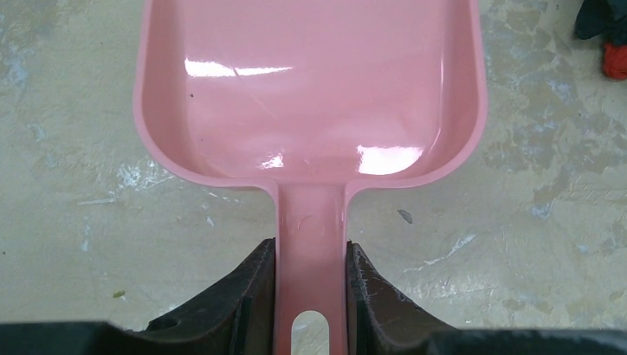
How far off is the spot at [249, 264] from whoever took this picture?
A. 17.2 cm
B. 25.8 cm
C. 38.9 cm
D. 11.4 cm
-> D
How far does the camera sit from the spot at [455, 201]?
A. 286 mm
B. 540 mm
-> A
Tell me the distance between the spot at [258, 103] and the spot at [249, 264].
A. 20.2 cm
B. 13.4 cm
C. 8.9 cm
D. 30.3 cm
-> C
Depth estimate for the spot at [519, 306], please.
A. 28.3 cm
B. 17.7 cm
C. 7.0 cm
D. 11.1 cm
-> A
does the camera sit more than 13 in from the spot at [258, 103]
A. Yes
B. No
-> B
